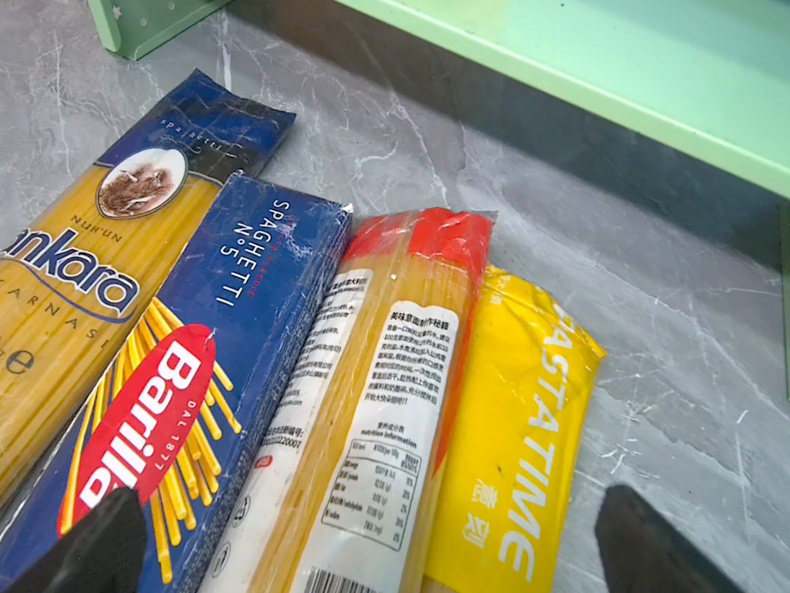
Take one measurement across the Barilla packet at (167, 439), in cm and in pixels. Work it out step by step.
Physical size ~ 6.9 cm
Endpoints: (91, 394), (242, 483)
Size in pixels = sqrt((242 - 91)**2 + (483 - 394)**2) = 175 px
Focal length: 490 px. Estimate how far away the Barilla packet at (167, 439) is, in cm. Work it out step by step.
Depth = focal length * physical size / size in pixels = 490 * 6.9 / 175 = 19.3 cm
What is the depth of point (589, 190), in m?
0.359
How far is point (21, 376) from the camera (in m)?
0.199
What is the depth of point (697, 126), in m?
0.200
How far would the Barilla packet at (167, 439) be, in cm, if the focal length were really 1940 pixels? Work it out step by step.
Depth = focal length * physical size / size in pixels = 1940 * 6.9 / 175 = 76.5 cm
